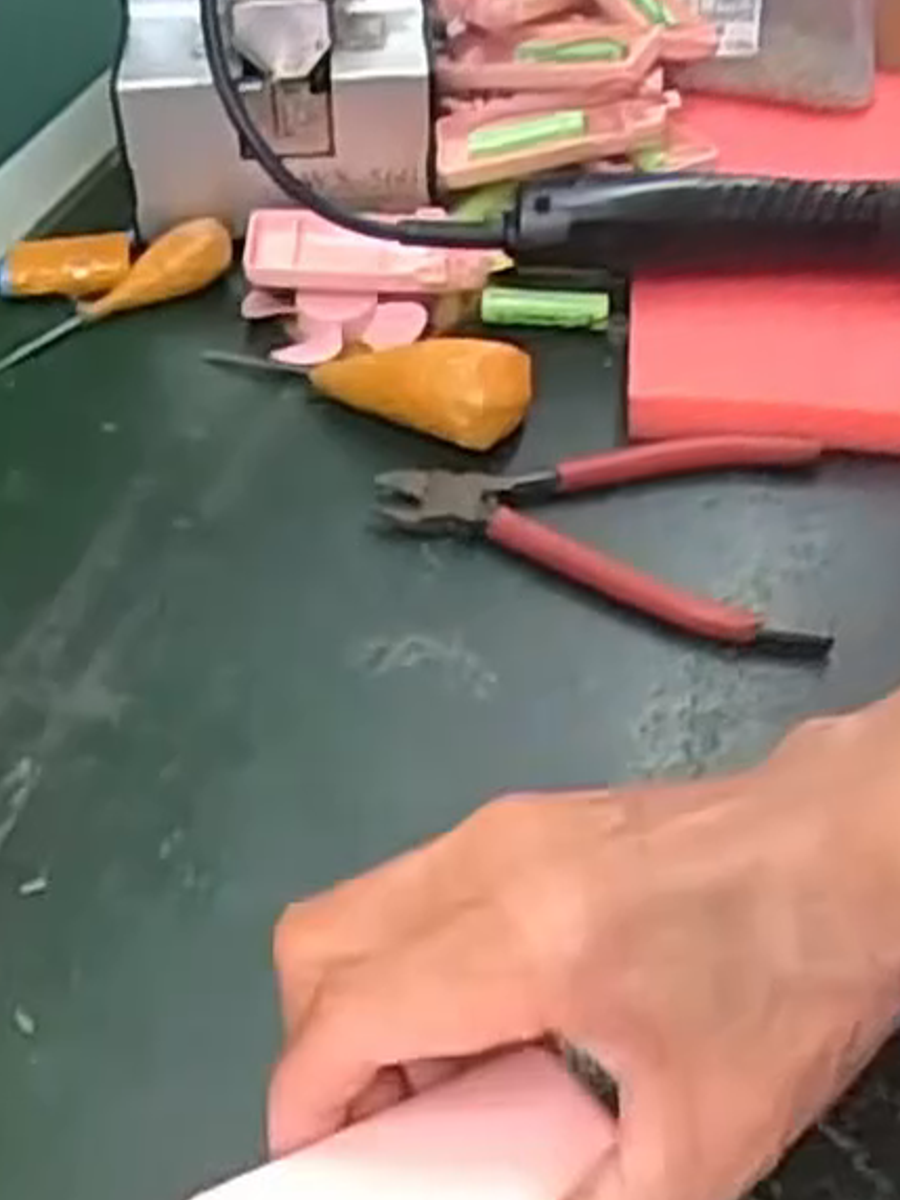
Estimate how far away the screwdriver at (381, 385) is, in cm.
55.0
